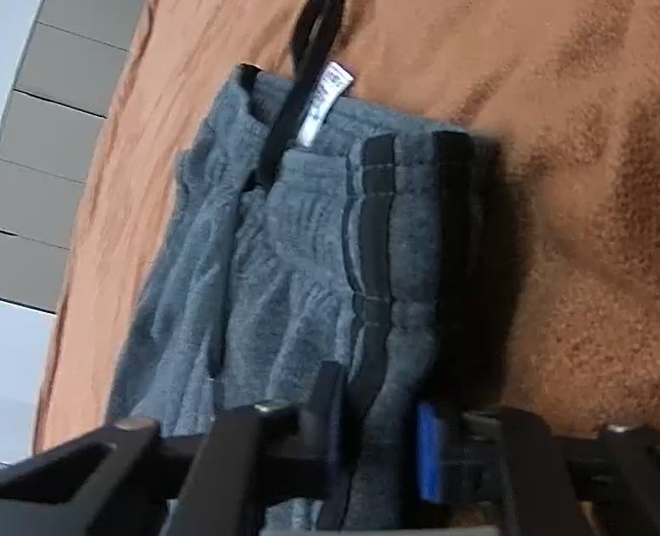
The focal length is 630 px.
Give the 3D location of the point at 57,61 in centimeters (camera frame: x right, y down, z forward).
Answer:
(-149.3, -108.3, 307.6)

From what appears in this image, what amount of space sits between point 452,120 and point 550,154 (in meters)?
0.048

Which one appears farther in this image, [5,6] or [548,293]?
[5,6]

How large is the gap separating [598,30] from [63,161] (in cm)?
348.3

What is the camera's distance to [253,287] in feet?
0.856

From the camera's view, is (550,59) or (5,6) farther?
(5,6)

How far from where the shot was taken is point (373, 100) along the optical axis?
0.236m

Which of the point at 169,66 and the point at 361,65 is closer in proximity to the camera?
the point at 361,65

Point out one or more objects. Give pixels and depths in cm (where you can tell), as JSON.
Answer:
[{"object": "black drawstring", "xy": [302, 65], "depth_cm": 30.2}, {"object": "pants", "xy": [302, 270], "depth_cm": 22.3}, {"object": "waistband", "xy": [353, 175]}]

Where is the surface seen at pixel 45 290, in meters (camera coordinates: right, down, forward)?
(-1.619, 0.145, 3.353)

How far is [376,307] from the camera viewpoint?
0.133 metres

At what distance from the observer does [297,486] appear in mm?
92

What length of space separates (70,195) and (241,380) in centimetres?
336.1

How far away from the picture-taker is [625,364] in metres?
0.112

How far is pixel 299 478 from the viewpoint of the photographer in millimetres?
92

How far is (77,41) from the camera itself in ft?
10.107

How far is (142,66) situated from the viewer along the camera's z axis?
1215 millimetres

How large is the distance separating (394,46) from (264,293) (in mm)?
109
